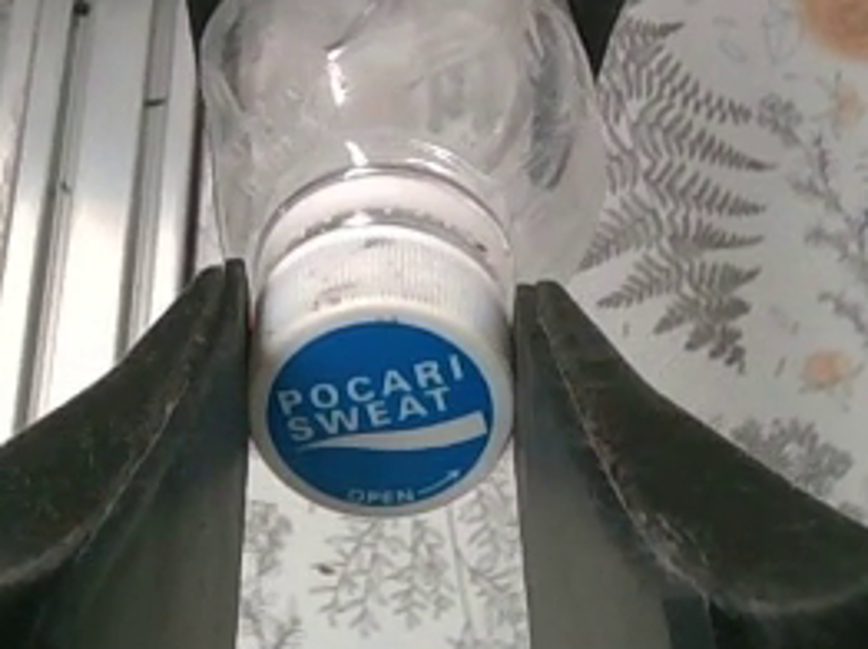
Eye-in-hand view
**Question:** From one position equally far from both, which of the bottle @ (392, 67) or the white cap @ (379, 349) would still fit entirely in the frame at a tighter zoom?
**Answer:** the white cap

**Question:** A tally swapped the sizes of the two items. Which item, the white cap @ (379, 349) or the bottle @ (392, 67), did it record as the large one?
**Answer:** the white cap

